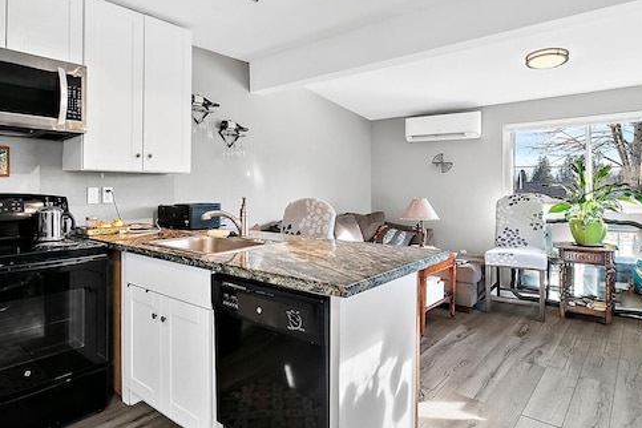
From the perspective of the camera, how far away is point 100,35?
7.88 ft

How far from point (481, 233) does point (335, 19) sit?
3310 mm

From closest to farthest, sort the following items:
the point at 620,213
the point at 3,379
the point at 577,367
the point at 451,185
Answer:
the point at 3,379 → the point at 577,367 → the point at 620,213 → the point at 451,185

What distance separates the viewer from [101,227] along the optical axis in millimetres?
2518

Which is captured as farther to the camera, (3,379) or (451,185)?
(451,185)

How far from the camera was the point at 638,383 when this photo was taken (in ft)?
8.97

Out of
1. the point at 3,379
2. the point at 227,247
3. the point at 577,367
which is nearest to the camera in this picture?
the point at 3,379

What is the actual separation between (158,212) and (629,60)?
157 inches

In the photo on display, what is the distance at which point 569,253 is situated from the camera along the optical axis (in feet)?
13.2

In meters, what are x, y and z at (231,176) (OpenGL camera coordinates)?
(-0.82, 0.35, -3.73)

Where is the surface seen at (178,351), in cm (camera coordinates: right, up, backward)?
(-66, -63, -187)

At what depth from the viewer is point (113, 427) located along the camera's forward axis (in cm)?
204

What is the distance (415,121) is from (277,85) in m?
2.24

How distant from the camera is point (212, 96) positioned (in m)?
3.47

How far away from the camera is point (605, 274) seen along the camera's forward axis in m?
4.02

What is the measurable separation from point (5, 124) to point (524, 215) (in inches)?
179

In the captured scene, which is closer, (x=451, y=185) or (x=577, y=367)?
(x=577, y=367)

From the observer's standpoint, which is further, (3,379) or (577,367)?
(577,367)

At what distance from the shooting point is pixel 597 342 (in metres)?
3.48

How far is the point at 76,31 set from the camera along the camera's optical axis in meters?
2.28

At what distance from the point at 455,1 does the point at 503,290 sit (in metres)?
3.45

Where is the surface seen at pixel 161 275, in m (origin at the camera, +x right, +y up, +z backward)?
(-0.77, -0.29, -1.93)

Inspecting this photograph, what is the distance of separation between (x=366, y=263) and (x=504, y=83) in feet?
11.0
